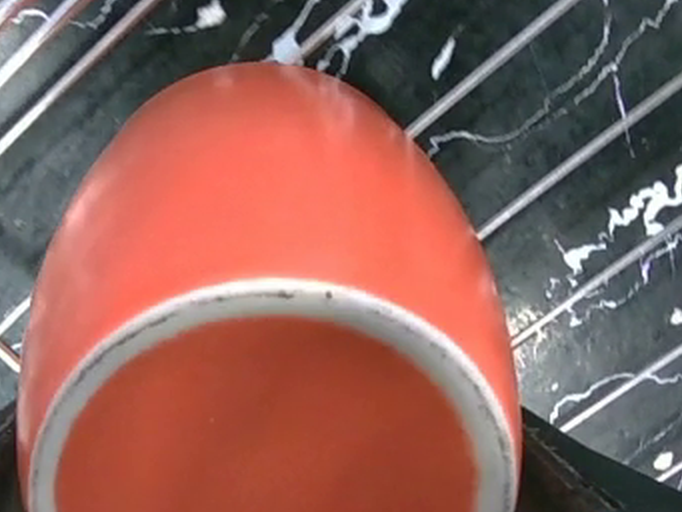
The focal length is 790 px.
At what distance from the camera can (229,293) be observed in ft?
0.28

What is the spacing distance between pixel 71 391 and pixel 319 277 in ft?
0.10

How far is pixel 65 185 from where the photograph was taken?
205mm

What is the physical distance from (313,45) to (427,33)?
29mm

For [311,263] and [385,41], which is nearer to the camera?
[311,263]

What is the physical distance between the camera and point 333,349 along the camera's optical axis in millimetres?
87

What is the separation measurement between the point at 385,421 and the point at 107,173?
64 mm

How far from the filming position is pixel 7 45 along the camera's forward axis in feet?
0.63

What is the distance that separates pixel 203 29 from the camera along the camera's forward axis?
197mm

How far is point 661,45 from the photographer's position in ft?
0.69

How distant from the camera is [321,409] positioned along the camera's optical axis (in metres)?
0.09

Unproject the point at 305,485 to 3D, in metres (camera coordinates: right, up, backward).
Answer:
(-0.004, -0.028, -0.093)

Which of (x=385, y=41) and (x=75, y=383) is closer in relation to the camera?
(x=75, y=383)

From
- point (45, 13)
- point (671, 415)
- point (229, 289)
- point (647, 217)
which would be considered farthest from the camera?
point (671, 415)

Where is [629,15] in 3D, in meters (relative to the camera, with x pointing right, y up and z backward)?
(0.072, 0.060, -0.206)

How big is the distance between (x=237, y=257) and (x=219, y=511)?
0.103ft

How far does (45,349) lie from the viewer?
9.7 cm

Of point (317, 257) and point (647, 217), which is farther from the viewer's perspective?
point (647, 217)

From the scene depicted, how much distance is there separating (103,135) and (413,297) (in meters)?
0.14

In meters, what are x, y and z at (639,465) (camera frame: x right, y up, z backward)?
(0.093, -0.065, -0.248)

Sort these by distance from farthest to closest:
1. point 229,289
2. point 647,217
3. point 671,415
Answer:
point 671,415 → point 647,217 → point 229,289

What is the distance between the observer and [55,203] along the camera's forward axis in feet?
0.68

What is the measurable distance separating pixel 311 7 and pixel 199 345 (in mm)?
134
